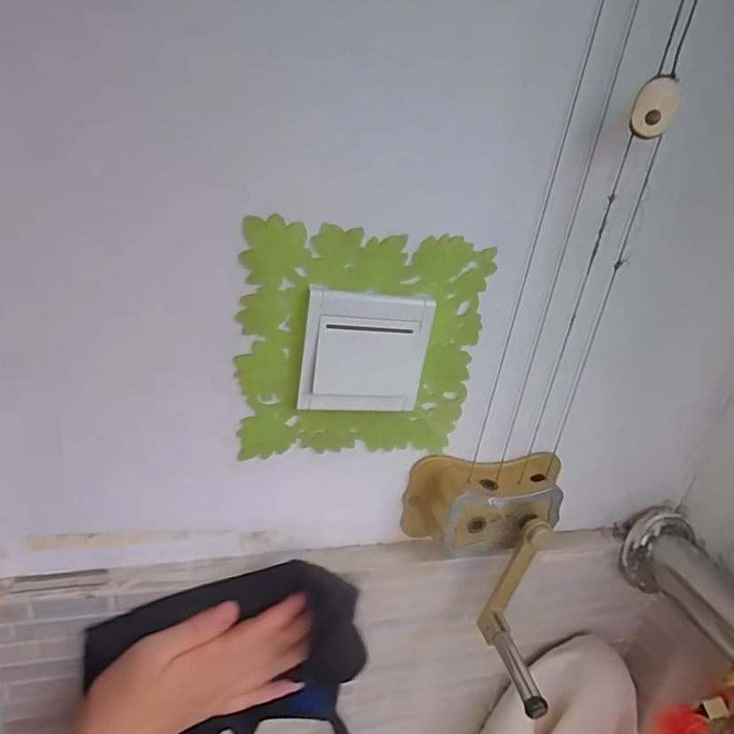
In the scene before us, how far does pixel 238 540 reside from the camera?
381mm

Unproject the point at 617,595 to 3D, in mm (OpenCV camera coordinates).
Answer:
(246, 225, 496)

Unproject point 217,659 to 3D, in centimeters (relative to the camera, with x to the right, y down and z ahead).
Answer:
(-10.3, 20.1, 34.6)

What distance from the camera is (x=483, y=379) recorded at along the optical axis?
14.94 inches

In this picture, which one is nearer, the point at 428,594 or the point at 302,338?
the point at 302,338

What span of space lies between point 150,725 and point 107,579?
0.097 meters

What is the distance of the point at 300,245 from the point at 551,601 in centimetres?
40.3

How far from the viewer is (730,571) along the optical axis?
43.9 cm

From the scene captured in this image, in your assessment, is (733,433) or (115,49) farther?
(733,433)

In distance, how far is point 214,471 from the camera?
50.6cm

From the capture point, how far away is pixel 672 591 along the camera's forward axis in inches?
17.40

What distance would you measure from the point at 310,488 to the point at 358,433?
17.2 centimetres

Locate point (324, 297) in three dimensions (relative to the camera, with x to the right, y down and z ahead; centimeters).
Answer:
(-2.7, -4.3, 31.5)

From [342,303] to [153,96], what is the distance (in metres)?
0.154

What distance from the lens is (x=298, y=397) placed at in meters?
0.337

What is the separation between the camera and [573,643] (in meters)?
0.496

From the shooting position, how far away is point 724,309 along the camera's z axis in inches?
17.73

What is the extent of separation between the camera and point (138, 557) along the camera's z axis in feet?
1.204

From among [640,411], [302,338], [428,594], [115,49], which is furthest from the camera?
[640,411]

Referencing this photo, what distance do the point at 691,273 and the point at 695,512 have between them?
0.228 metres

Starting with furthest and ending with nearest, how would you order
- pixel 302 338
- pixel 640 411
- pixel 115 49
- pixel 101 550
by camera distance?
pixel 640 411 → pixel 101 550 → pixel 302 338 → pixel 115 49

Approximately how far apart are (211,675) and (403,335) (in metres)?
0.266
